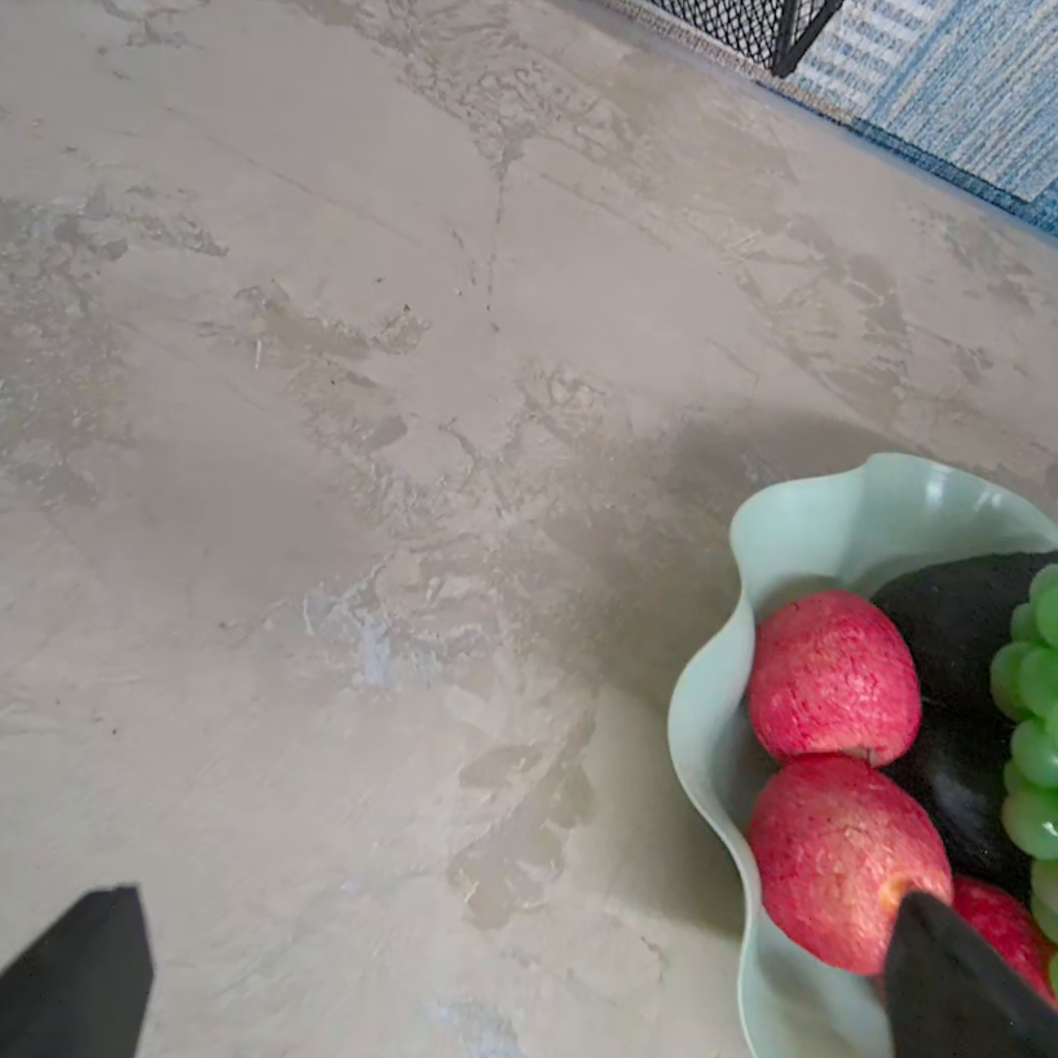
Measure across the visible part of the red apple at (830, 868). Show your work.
Physical span ≈ 5.6 cm
Endpoints: (777, 925), (903, 792)
Span in the image = √((903 − 777)² + (925 − 792)²) = 183 px
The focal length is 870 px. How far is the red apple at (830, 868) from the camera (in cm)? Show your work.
Depth = focal length × physical span ÷ span in the image = 870 × 5.6 ÷ 183 = 26.6 cm
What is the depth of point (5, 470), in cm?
28.2
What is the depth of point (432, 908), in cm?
26.9
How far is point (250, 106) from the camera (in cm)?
37.8
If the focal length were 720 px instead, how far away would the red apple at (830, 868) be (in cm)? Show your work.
Depth = focal length × physical span ÷ span in the image = 720 × 5.6 ÷ 183 = 22.0 cm
